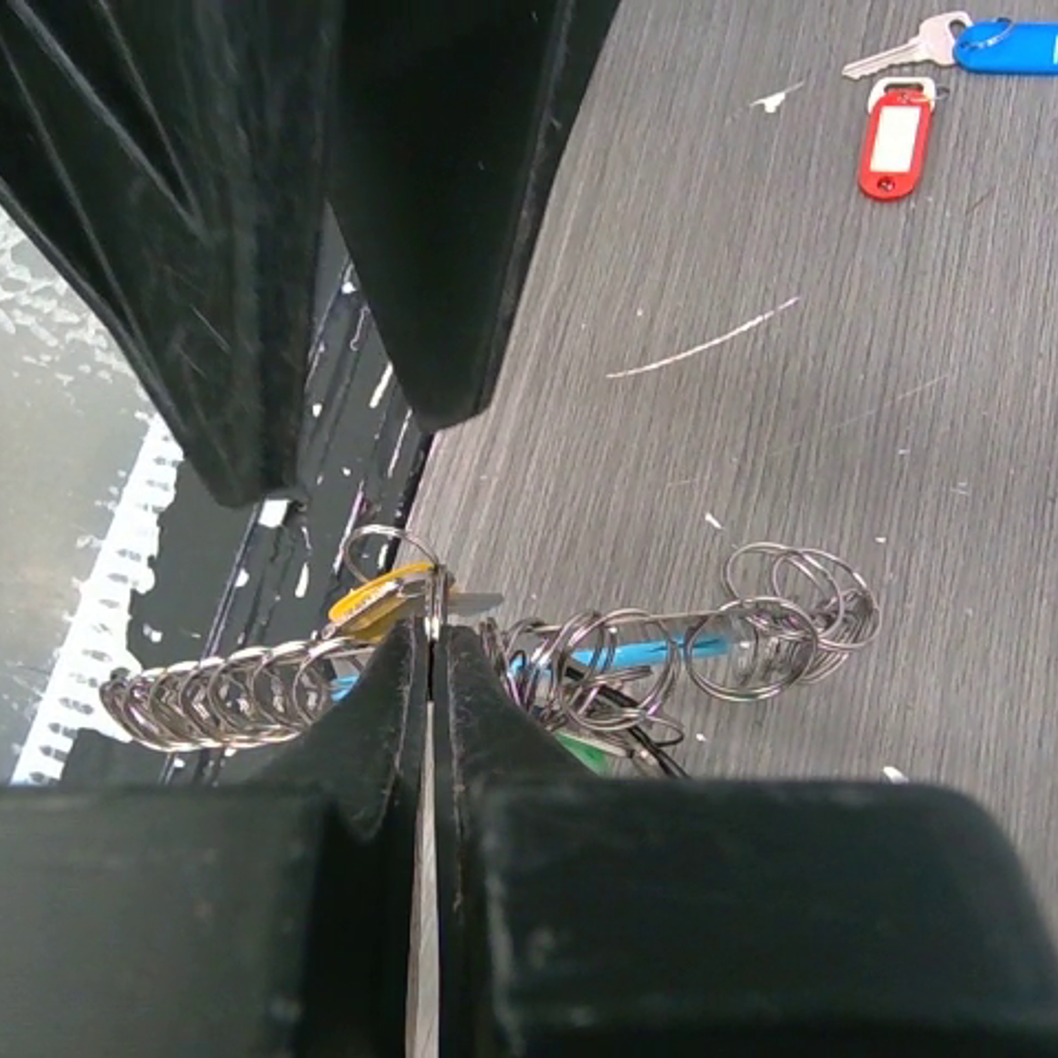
Operator: Which way does the blue-tagged key @ (x=997, y=45) travel if it's shoved inward, toward the photo's middle, right or left?
(A) right
(B) left
Robot: B
Operator: Compared with panning left, does panning the camera right carry less or more chance of the blue-tagged key @ (x=997, y=45) blocking the middle of the view?
(A) more
(B) less
Robot: A
